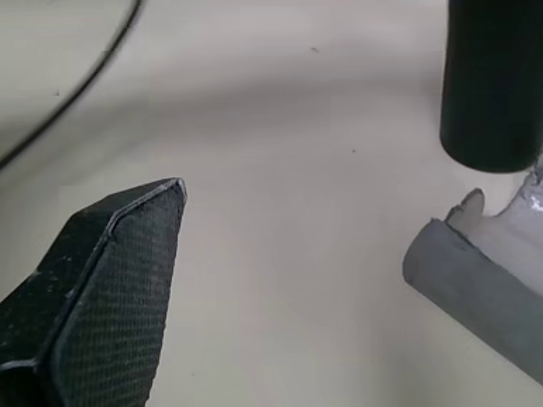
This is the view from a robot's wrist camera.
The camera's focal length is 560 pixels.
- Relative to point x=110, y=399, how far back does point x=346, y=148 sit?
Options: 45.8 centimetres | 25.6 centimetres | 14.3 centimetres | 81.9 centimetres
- 25.6 centimetres
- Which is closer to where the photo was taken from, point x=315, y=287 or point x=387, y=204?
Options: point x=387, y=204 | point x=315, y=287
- point x=315, y=287
